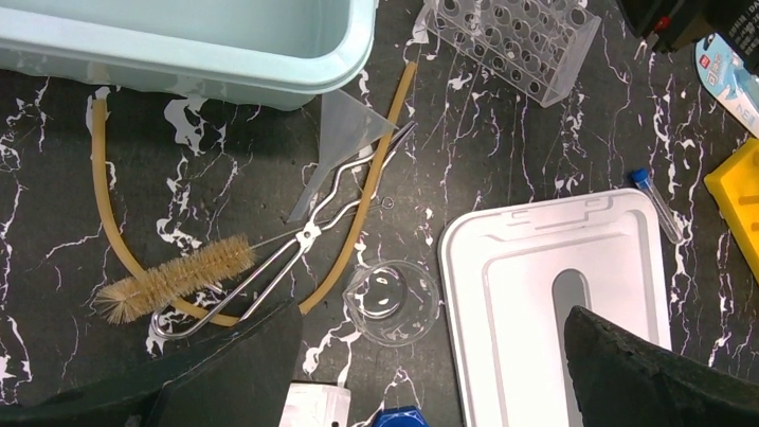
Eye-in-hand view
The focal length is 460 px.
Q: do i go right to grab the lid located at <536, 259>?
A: Yes.
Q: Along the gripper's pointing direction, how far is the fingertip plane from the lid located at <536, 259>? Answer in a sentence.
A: The fingertips would draw even with the lid located at <536, 259> after a forward move of 16.7 cm.
